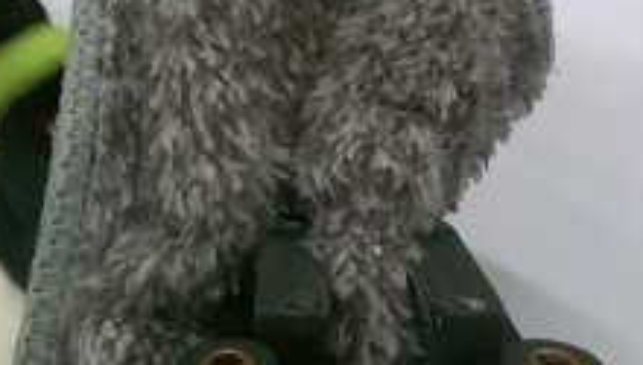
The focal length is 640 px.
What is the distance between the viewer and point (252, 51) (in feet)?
0.333

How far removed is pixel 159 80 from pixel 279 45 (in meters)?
0.021

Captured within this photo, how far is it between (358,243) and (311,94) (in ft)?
0.099

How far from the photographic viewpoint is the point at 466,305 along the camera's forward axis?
0.077 metres

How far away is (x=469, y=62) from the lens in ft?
0.350

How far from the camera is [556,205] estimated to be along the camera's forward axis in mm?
193

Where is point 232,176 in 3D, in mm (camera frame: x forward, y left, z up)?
(95, 13, 1)

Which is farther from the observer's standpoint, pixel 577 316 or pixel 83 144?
pixel 577 316

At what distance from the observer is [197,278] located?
0.092 m

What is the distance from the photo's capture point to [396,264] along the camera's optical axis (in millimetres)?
88

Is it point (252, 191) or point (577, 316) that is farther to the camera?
point (577, 316)

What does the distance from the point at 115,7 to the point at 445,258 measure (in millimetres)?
66

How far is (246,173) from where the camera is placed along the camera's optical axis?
3.76 inches

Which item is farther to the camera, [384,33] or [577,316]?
[577,316]

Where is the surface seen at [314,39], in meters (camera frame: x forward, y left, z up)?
(0.113, 0.001, 0.025)

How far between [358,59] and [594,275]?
113 millimetres

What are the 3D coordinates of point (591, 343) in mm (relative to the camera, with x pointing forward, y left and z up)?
(173, -74, -44)

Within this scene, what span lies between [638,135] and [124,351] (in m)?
0.170

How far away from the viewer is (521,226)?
0.192 meters

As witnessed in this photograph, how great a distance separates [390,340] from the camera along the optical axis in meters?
0.082
